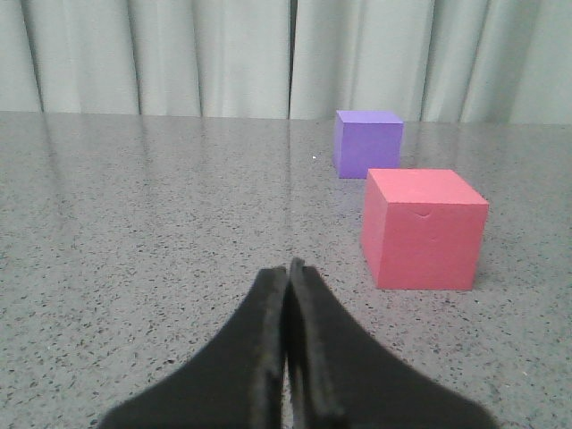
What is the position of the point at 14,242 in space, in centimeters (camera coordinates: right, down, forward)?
(-19.9, 3.5, 32.4)

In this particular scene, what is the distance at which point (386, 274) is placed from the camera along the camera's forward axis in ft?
0.901

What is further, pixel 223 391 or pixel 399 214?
pixel 399 214

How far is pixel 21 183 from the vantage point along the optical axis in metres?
0.430

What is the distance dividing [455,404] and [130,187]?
40.9cm

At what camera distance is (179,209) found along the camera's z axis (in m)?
0.384

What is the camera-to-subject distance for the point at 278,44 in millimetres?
666

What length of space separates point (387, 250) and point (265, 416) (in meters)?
0.216

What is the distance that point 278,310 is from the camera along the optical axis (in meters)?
0.095

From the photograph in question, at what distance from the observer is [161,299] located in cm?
26.3

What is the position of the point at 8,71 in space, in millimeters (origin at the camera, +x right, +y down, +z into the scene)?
(-425, -187, 674)

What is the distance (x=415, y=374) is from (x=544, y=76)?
758 mm

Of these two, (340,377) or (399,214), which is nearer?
(340,377)

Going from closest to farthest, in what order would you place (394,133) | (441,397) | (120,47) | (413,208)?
(441,397), (413,208), (394,133), (120,47)

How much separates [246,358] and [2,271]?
0.281 metres

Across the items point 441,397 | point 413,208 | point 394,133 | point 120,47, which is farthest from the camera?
point 120,47

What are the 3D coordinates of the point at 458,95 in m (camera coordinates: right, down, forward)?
(0.271, -0.157, 0.697)

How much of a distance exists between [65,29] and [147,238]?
1.576 feet

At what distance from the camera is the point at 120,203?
0.393 metres

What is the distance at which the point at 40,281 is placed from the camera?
10.95 inches

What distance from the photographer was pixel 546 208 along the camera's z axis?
40.4 cm

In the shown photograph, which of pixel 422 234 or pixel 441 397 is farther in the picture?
pixel 422 234

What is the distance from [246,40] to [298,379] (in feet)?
2.100
